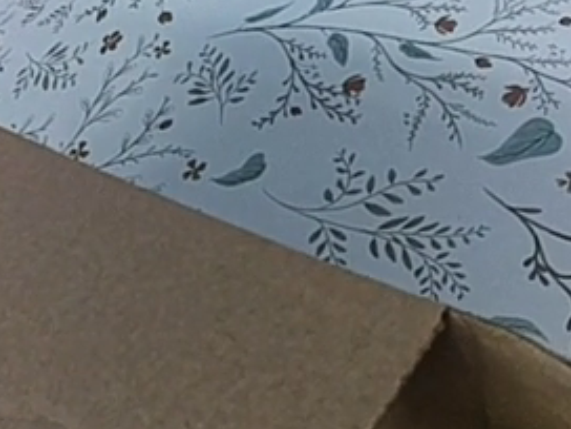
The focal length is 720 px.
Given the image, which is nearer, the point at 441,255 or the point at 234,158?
the point at 441,255

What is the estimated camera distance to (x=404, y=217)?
11.53 inches

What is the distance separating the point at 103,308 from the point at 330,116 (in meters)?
0.241

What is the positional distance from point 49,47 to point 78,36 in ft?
0.080

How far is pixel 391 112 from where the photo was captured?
12.58 inches

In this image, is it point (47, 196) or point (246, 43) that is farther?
point (246, 43)

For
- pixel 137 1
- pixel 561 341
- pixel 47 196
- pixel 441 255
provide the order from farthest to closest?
pixel 137 1
pixel 441 255
pixel 561 341
pixel 47 196

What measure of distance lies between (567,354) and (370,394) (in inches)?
7.19

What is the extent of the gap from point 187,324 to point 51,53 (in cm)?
39.6

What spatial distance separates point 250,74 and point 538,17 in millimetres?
147

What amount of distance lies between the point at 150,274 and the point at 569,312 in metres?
0.191

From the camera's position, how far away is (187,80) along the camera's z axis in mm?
381

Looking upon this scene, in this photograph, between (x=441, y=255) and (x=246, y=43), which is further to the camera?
(x=246, y=43)

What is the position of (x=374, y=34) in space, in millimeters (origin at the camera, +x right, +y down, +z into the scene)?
(44, -88, 343)

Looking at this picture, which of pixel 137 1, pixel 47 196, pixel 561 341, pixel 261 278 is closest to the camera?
pixel 261 278

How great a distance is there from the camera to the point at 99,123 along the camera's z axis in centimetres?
39.7

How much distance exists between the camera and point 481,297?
0.264 meters

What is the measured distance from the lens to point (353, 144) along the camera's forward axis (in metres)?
0.319

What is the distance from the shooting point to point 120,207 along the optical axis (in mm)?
115

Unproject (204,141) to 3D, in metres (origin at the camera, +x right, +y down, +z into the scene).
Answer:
(-0.040, -0.036, 0.356)

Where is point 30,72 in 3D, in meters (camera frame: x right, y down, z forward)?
(-0.170, -0.091, 0.450)

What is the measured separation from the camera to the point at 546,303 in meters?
0.253

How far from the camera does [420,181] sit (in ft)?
0.975
